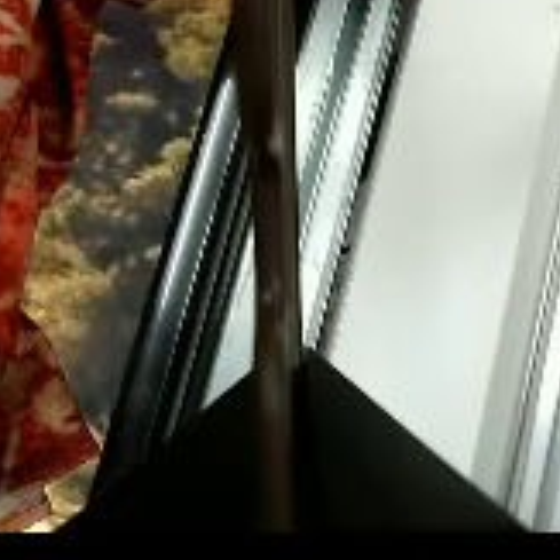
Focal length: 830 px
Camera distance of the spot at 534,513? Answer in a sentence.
In this image, the depth of the spot at 534,513 is roughly 300 millimetres.
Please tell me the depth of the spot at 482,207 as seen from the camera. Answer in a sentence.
From the lens, the spot at 482,207 is about 323 millimetres away.
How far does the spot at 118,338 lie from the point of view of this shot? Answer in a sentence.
The image puts the spot at 118,338 at a depth of 309 millimetres.
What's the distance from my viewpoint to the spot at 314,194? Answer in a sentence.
Seen from the camera, the spot at 314,194 lies at a depth of 327 millimetres.
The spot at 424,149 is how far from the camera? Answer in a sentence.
The depth of the spot at 424,149 is 325 millimetres.
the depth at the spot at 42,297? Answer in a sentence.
In camera coordinates, the spot at 42,297 has a depth of 307 millimetres.
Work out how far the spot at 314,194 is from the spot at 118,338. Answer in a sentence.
The spot at 118,338 lies at a distance from the spot at 314,194 of about 95 millimetres.
